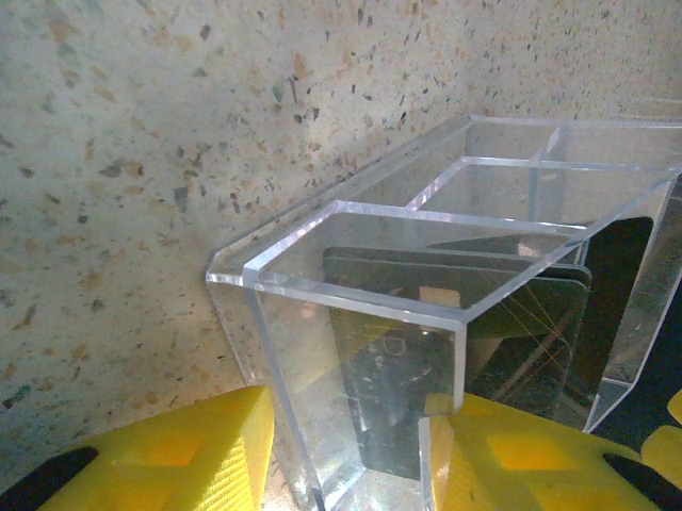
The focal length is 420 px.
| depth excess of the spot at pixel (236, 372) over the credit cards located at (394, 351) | 2.4 centimetres |
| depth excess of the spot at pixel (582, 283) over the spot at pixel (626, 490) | 2.4 centimetres |
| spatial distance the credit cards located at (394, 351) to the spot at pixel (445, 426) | 1.7 centimetres |
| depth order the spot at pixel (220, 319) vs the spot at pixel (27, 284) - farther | the spot at pixel (220, 319) |
